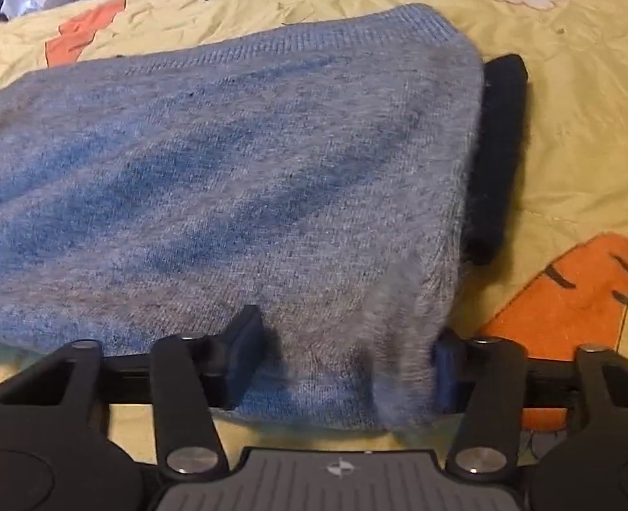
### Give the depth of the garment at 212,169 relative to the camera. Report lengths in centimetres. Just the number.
19.2

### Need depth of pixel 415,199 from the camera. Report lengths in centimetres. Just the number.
16.3

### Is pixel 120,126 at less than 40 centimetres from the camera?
Yep

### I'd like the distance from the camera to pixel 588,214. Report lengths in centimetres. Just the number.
17.0

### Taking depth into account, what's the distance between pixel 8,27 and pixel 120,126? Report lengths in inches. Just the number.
21.2

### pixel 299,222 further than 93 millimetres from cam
Yep

